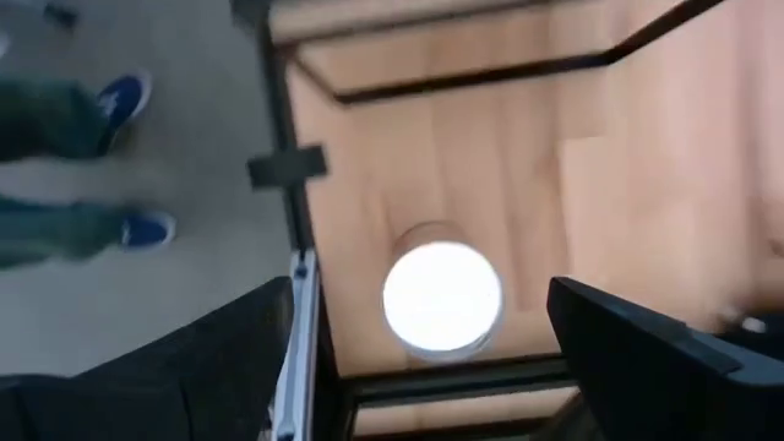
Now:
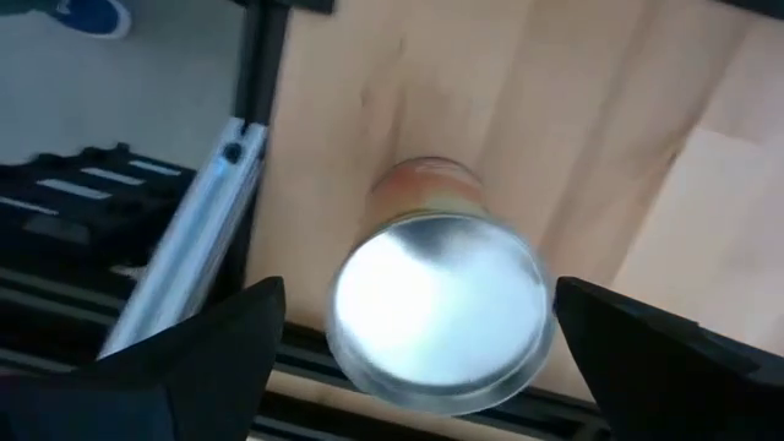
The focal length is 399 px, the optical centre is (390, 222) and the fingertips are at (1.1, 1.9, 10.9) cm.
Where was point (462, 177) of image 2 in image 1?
[439, 229]
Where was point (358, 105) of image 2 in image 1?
[361, 216]
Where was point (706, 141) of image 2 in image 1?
[572, 146]
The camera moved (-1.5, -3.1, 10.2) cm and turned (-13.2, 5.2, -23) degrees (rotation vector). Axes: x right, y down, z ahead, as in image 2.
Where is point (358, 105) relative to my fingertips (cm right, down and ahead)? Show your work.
In image 1: (361, 216)
Lens distortion: small, but there's too little parallax to triangulate reliably
Depth ≈ 18.6 cm
Right of the camera = (x - centre x) * depth / focal length = (358 - 390) * 18.6 / 399 = -1.5 cm
Down from the camera = (y - centre y) * depth / focal length = (105 - 222) * 18.6 / 399 = -5.5 cm
From the fingertips = (right, down, depth) - fingertips = (-1.5, -5.5, 18.6) - (1.1, 1.9, 10.9) = (-2.6, -7.4, 7.7) cm
If I closed now, would that point be between the fingertips? no
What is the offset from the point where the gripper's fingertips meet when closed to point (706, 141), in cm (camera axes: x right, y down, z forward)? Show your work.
In image 1: (572, 146)
Lens distortion: small
Corrected for the turn = (572, 146) rotated by (13.2, -5.2, 23) degrees = (572, 126)
Parallax in x = 572 - 706 = -134 px
Pixels from centre = 572 - 390 = 182 px
Depth = (focal length * move right - pixels from centre * move ahead) / parallax = (399 * (-1.5) - 182 * 10.2) / (-134) = (-598.5 - 1856.4) / (-134) = -2454.9 / (-134) = 18.3 cm
Right of the camera ≈ 14.7 cm
Down from the camera ≈ -3.8 cm
From the fingertips = (right, down, depth) - fingertips = (14.7, -3.8, 18.3) - (1.1, 1.9, 10.9) = (13.6, -5.7, 7.4) cm
If I closed now, would that point be between the fingertips? no
